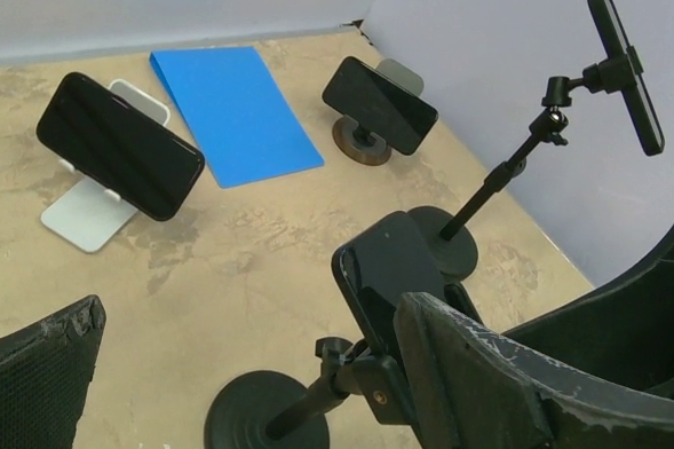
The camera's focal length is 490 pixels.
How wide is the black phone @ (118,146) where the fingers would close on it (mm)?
74 mm.
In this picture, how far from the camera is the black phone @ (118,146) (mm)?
441 mm.
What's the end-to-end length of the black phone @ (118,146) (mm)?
148 mm.
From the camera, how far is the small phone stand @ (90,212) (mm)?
494 mm.
